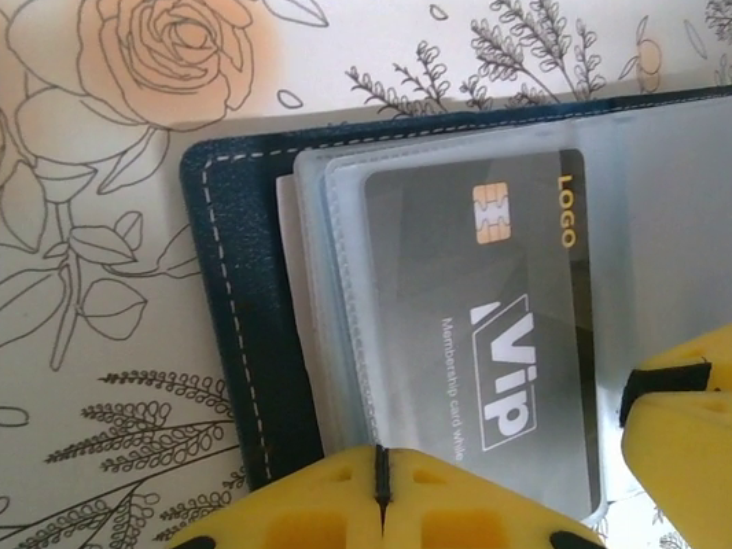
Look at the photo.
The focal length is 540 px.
quick check: the card holder at (x=238, y=293) or the spot at (x=565, y=80) closer to cam?
card holder at (x=238, y=293)

What distance is the credit card at (x=506, y=321) from the camera at in cm?
10.7

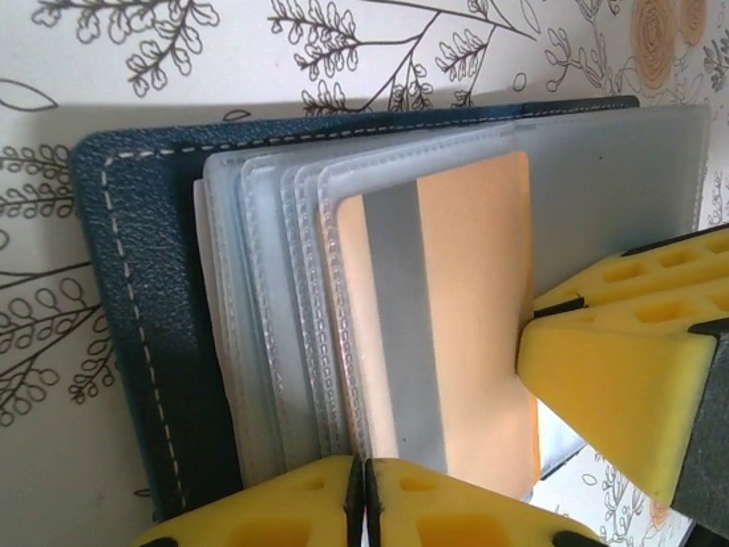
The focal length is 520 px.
quick check: the spot at (x=329, y=280) or the orange credit card at (x=457, y=317) closer to cam?
spot at (x=329, y=280)

What distance is the spot at (x=92, y=236) from the camera at in cm?
6.7

